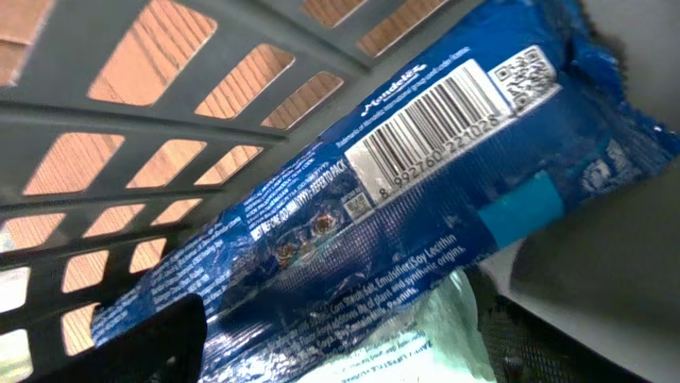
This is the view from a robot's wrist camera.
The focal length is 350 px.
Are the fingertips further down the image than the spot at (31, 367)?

no

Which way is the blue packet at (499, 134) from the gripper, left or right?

right

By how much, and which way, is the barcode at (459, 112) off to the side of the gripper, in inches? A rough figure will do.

right: 1

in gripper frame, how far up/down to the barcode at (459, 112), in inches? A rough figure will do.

up: 2

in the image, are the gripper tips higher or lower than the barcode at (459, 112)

lower

